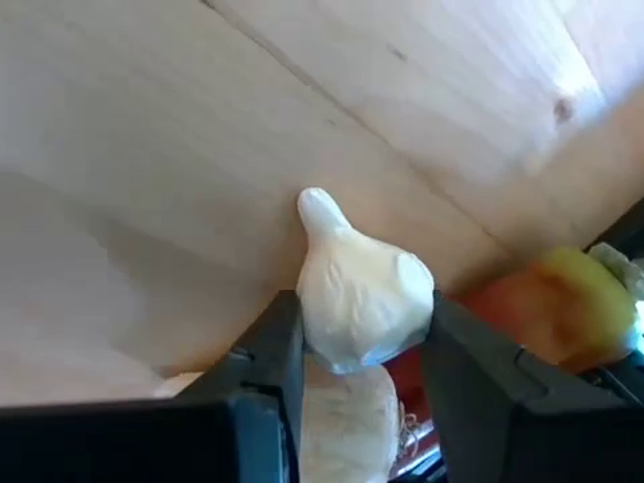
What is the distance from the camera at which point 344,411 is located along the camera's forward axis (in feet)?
0.338

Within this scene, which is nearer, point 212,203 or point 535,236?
point 212,203

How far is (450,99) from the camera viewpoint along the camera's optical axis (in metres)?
0.104

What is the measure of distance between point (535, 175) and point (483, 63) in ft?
0.137

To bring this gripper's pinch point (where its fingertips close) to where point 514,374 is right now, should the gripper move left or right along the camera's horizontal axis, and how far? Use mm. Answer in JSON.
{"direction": "right", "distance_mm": 18}

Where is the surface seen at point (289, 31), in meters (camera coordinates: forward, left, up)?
(0.084, 0.006, 0.041)

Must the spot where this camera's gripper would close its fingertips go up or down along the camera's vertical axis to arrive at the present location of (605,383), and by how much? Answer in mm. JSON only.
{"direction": "down", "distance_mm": 24}

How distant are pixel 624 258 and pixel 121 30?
0.132m

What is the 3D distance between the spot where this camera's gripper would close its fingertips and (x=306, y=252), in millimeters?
22

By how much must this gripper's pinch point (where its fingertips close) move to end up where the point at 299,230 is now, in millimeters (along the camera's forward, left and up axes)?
(3, 16, 21)

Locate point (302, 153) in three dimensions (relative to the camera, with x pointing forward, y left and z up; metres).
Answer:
(0.100, 0.004, 0.020)

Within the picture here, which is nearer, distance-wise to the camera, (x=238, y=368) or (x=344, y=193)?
(x=238, y=368)

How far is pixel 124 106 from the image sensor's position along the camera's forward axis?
0.271ft

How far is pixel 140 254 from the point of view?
0.334 ft

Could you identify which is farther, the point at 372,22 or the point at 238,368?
the point at 372,22

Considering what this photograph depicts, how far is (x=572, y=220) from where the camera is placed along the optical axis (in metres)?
0.143

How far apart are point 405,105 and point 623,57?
0.204 ft

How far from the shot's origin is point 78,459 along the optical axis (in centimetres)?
3.6

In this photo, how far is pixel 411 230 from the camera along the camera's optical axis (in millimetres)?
123

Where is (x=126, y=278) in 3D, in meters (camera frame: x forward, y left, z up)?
(0.104, 0.047, -0.009)

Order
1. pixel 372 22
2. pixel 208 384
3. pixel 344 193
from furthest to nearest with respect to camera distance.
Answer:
pixel 344 193
pixel 372 22
pixel 208 384

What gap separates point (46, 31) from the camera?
0.238 ft

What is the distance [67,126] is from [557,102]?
0.116 m

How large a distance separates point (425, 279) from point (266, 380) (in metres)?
0.049

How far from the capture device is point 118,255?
10.0 centimetres

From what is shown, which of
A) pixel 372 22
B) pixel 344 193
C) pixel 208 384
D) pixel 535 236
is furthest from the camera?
pixel 535 236

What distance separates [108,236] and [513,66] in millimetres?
103
